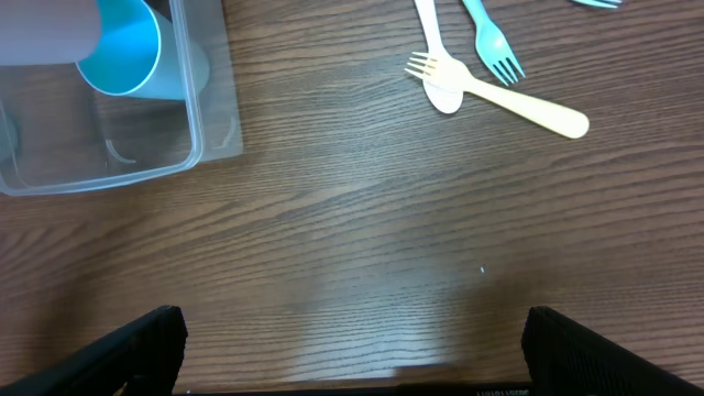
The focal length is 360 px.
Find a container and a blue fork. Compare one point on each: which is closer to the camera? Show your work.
Container: at (89, 141), depth ≈ 37.9 cm
Blue fork: at (495, 51), depth ≈ 29.7 cm
Depths: 29.7 < 37.9
Closer to the camera: blue fork
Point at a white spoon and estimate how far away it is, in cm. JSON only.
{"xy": [446, 99], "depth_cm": 30.4}
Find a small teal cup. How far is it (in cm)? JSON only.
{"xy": [130, 67], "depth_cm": 27.8}
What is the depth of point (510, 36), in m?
0.301
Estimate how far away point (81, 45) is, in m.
0.219
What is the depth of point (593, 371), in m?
0.068
